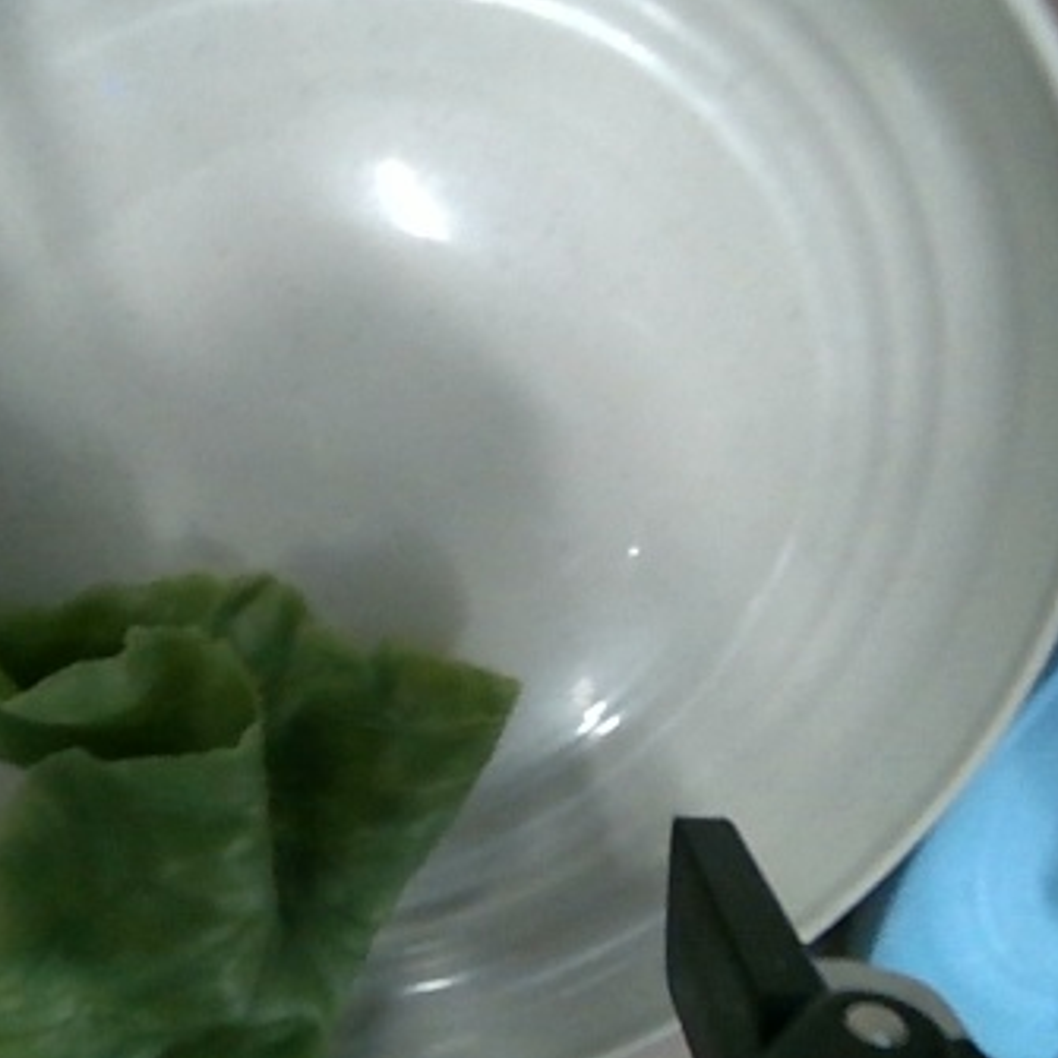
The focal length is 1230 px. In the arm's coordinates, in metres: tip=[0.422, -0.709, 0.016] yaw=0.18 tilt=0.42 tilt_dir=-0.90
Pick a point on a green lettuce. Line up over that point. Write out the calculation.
Green lettuce: at (194, 907)
Spot straight below the gripper: (300, 815)
Gap right in the picture: about -0.016 m
Gap up in the picture: about -0.001 m
Picture right, in the arm's axes = (cos(yaw), sin(yaw)) = (cos(0.18), sin(0.18)) = (0.984, 0.179)
Picture up, in the arm's axes = (-sin(yaw), cos(yaw)) = (-0.179, 0.984)
Move = gap right * picture right + gap up * picture up = -0.016 * (0.984, 0.179) + (-0.001) * (-0.179, 0.984) = (-0.016, -0.004) m
New position = tip + move = (0.422, -0.709) + (-0.016, -0.004) = (0.406, -0.713) m
Length of the move = sqrt((-0.016)^2 + (-0.004)^2) = 0.016 m
Already lined up (within 0.02 m)? 0.016 < 0.02, so yes
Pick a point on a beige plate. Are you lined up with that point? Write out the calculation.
Beige plate: at (320, 115)
Spot straight below the gripper: (300, 815)
Gap right in the picture: about 0.009 m
Gap up in the picture: about 0.097 m
Picture right, in the arm's axes = (cos(yaw), sin(yaw)) = (cos(0.18), sin(0.18)) = (0.984, 0.179)
Picture up, in the arm's axes = (-sin(yaw), cos(yaw)) = (-0.179, 0.984)
Move = gap right * picture right + gap up * picture up = 0.009 * (0.984, 0.179) + 0.097 * (-0.179, 0.984) = (-0.009, 0.097) m
New position = tip + move = (0.422, -0.709) + (-0.009, 0.097) = (0.413, -0.612) m
Length of the move = sqrt((-0.009)^2 + 0.097^2) = 0.097 m
Lined up (within 0.02 m)? 0.097 >= 0.02, so no
